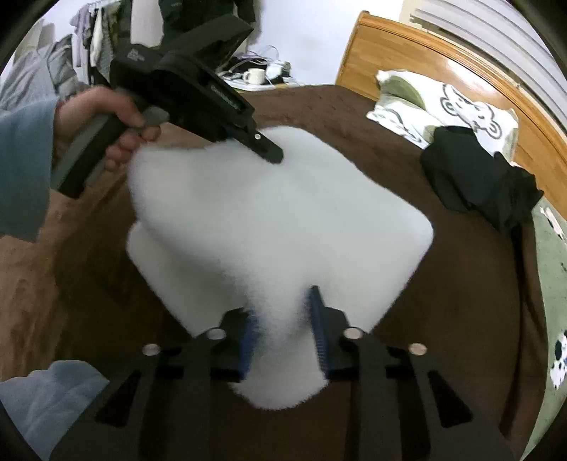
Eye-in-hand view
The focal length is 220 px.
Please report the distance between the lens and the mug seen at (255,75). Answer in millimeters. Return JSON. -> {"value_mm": 956}
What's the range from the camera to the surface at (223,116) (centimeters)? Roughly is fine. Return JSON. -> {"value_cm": 15}
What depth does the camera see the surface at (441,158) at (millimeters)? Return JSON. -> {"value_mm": 402}
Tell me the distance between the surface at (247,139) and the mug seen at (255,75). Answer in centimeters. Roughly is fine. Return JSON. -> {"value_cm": 110}
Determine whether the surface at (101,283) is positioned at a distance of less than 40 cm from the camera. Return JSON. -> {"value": true}
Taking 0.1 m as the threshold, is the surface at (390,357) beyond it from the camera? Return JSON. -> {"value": false}
